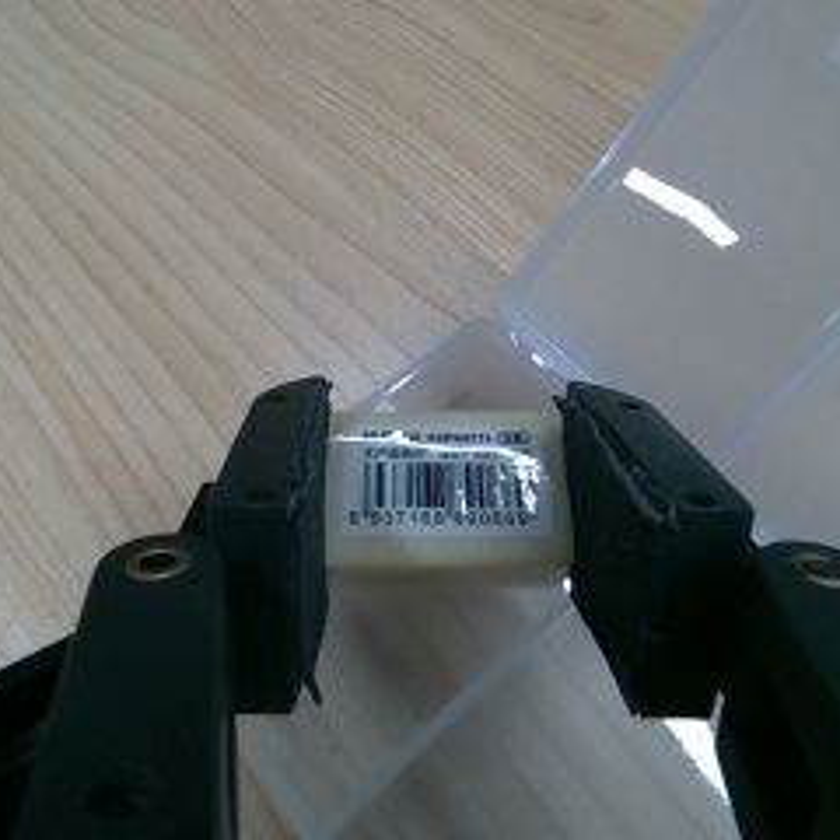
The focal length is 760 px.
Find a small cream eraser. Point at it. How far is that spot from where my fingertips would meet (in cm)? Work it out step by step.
Where the fingertips would meet: pixel (443, 463), depth ≈ 11.2 cm
Small cream eraser: pixel (442, 491), depth ≈ 9.5 cm
Ahead = object depth - fingertip depth = 9.5 - 11.2 = -1.7 cm
Right of the fingertips ≈ -0.1 cm
Down from the fingertips ≈ 0.2 cm
Straight-line distance = √(ahead² + right² + down²) = √((-1.7)² + (-0.1)² + 0.2²) = 1.7 cm
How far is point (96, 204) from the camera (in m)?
0.164
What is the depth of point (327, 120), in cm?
18.0
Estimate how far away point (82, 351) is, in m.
0.145
